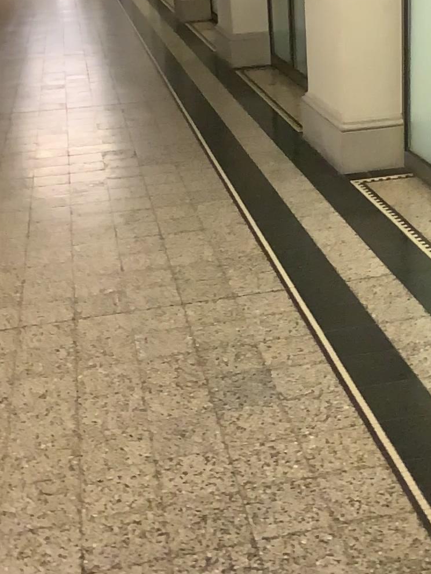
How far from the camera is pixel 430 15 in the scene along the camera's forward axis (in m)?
4.56

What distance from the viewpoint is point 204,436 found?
2.67 metres

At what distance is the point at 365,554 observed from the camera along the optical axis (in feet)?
7.10

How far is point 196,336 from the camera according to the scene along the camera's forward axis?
3.26 metres

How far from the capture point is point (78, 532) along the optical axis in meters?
2.33

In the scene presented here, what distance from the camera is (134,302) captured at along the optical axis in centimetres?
357

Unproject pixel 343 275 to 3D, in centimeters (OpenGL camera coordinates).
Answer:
(51, 4, -365)

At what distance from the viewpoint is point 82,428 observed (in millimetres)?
2768

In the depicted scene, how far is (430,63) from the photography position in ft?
15.2

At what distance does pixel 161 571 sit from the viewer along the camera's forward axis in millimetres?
2176

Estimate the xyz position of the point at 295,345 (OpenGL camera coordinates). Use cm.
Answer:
(27, -20, -315)

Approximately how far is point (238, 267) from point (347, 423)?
126 cm

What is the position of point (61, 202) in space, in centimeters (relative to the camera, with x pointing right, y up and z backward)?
(-78, 43, -473)
